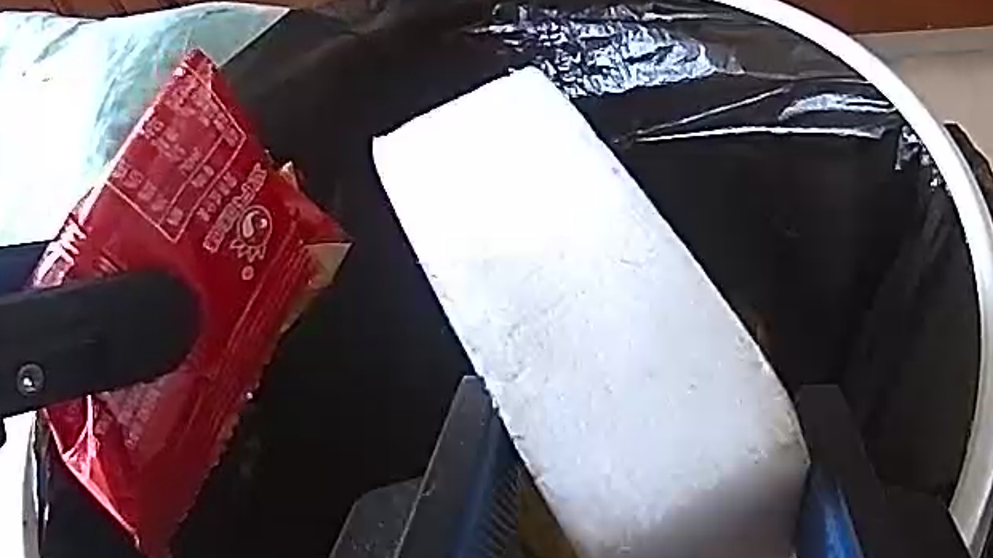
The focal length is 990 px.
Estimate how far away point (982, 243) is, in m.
0.156
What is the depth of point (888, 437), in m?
0.203
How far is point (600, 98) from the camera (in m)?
0.230
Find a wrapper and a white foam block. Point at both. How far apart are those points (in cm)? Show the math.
Wrapper: pixel (187, 271), depth: about 16.2 cm
White foam block: pixel (603, 318), depth: about 11.3 cm
Gap in the image plane: about 7.6 cm
Depth gap = 16.2 - 11.3 = 4.9 cm
Distance = sqrt(gap in the image plane^2 + depth gap^2) = sqrt(7.6^2 + 4.9^2) = 9.0 cm
